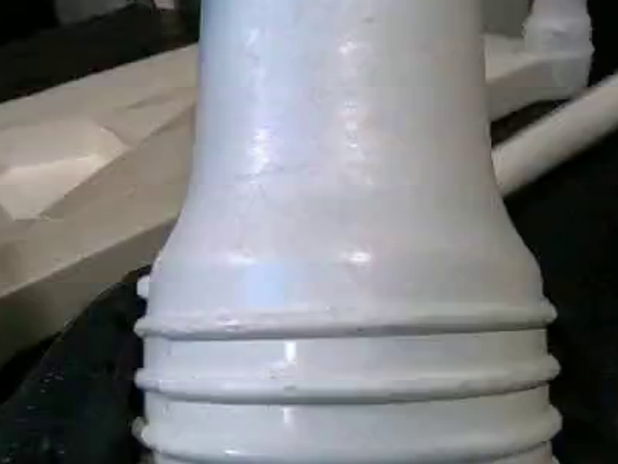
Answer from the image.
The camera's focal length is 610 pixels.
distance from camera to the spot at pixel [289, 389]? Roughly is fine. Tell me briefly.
The spot at pixel [289, 389] appears at a camera distance of 2 inches.
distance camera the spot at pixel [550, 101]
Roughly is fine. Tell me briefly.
The camera is separated from the spot at pixel [550, 101] by 20 inches.
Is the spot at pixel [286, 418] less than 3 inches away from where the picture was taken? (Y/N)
Y
